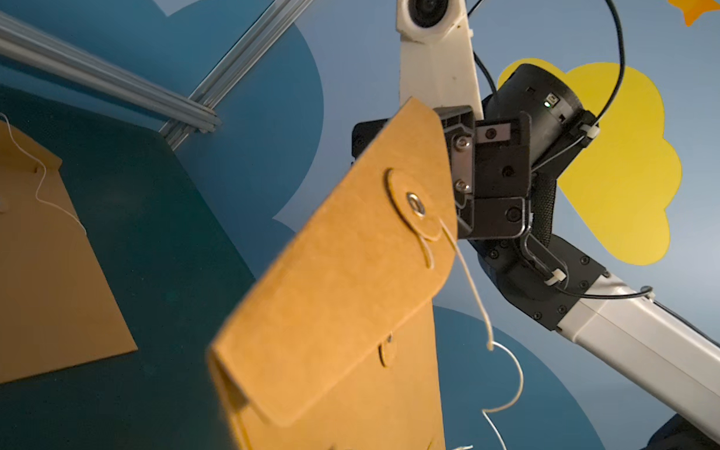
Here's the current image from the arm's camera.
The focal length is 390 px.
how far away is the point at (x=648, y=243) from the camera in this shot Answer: 25.0 inches
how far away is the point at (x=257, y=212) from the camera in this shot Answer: 28.9 inches
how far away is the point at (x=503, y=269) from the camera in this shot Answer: 12.7 inches
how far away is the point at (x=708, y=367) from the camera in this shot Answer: 12.9 inches
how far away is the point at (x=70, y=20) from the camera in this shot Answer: 18.0 inches
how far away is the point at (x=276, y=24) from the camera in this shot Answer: 27.2 inches
